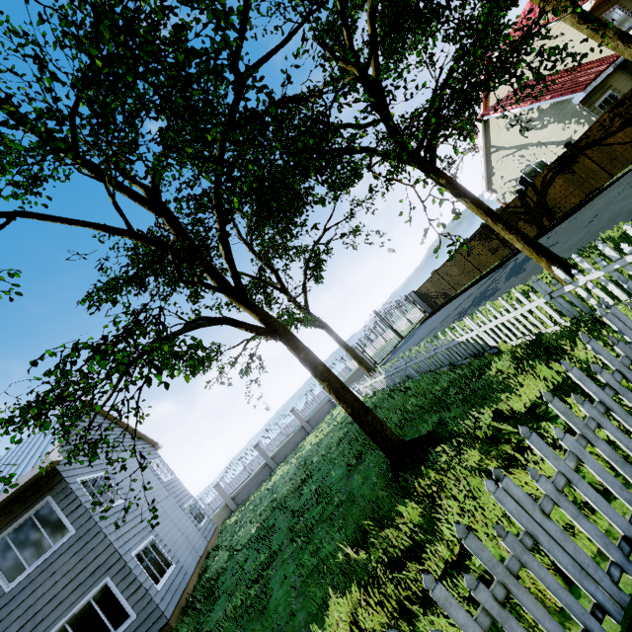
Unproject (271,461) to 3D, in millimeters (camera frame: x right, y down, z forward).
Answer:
(-3026, 9809, 21281)

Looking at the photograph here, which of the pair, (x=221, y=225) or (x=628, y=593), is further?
(x=221, y=225)

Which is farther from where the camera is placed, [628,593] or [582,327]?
[582,327]

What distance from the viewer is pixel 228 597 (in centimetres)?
791

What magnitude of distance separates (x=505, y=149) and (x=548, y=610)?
22124mm

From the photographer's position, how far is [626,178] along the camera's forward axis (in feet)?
37.7

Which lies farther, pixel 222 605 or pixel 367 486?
pixel 222 605

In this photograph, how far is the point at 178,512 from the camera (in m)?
15.3

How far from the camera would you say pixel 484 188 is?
20469 millimetres

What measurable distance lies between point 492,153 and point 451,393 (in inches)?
726

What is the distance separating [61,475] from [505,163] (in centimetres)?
2557

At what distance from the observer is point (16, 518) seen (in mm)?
9383

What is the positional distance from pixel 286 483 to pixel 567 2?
2150 centimetres

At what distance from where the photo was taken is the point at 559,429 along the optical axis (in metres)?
2.46

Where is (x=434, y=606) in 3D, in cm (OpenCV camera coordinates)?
(117, 289, 314)

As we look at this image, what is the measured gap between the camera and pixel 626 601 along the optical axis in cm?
210

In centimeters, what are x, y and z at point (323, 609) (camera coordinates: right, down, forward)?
(10, 409, 439)

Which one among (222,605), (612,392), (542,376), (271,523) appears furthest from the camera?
(271,523)

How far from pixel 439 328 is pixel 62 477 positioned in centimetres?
1695

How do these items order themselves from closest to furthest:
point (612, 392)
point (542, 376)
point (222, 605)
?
point (612, 392) < point (542, 376) < point (222, 605)

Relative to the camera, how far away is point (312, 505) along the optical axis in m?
8.59

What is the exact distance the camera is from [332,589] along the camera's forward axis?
462 cm

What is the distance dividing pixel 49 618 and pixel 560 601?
12954 millimetres
